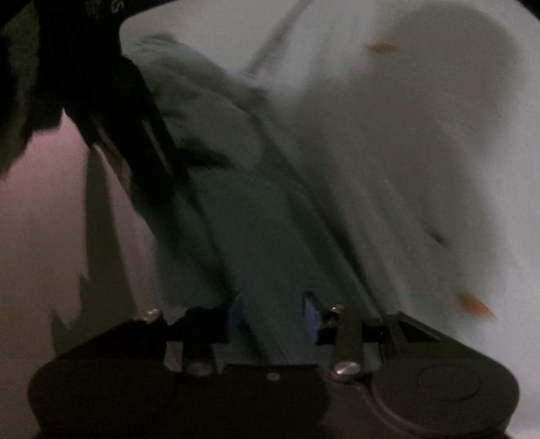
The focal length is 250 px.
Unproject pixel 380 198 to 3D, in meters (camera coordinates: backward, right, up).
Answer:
(-0.414, 0.186, 0.062)

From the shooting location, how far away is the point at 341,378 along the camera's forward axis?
0.173 ft

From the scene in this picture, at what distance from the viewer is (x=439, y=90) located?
1.112ft

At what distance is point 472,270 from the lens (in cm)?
31.0

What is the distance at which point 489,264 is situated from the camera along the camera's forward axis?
29.3 centimetres

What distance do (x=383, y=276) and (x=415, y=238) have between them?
0.088 metres

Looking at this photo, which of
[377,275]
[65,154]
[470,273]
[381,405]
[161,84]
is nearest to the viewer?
[381,405]

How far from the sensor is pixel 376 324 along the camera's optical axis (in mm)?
81

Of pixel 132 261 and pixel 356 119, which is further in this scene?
pixel 356 119

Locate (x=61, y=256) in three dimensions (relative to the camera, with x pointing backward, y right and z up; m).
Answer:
(-0.117, -0.137, -0.015)

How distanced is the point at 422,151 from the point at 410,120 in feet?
0.212

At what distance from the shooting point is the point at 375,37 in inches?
15.84

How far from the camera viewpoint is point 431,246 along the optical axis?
0.355 meters

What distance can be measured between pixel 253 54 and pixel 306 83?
151 millimetres

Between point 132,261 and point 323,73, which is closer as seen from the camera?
point 132,261

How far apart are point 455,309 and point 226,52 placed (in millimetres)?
687

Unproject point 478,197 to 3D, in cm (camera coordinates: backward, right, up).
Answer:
(-31.1, 33.3, 5.9)

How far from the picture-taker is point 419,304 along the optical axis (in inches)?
14.18

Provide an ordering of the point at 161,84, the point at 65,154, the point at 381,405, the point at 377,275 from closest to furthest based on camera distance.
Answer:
1. the point at 381,405
2. the point at 65,154
3. the point at 161,84
4. the point at 377,275

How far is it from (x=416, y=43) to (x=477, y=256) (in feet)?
1.444

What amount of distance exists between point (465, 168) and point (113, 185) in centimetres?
48.6

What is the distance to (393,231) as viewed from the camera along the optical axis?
1.308 ft

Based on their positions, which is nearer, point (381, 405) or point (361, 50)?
point (381, 405)
